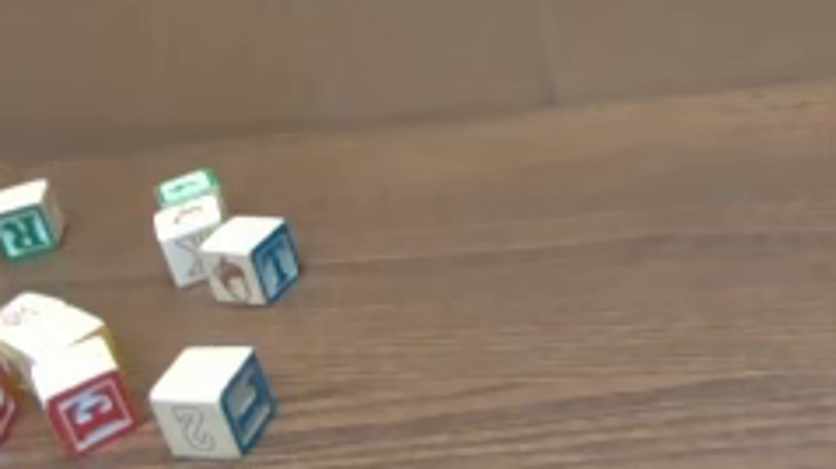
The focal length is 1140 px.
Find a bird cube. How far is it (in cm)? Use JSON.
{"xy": [215, 407], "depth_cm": 41.4}
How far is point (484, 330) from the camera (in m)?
0.47
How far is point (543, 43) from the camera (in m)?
0.65
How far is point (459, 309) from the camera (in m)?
0.48
